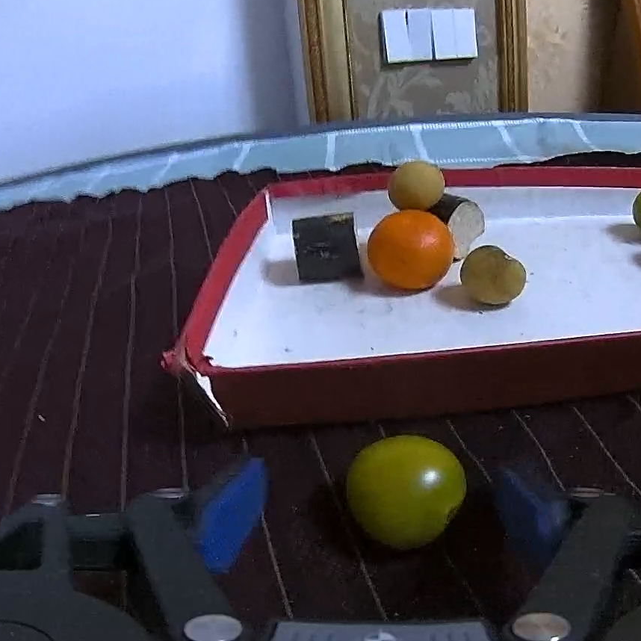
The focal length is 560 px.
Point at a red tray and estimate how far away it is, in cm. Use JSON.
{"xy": [580, 232], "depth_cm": 33.4}
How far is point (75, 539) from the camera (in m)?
0.08
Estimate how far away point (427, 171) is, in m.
0.29
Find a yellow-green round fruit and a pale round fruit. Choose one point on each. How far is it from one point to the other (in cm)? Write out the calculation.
Yellow-green round fruit: at (406, 485), depth ≈ 14.8 cm
Pale round fruit: at (489, 273), depth ≈ 25.6 cm
Difference in the image plane ≈ 8.1 cm
Depth difference = 25.6 − 14.8 = 10.8 cm
Straight-line distance = √(difference in the image plane² + depth difference²) = √(8.1² + 10.8²) = 13.5 cm
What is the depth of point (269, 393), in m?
0.19
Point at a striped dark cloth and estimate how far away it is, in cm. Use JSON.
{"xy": [4, 374], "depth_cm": 24.8}
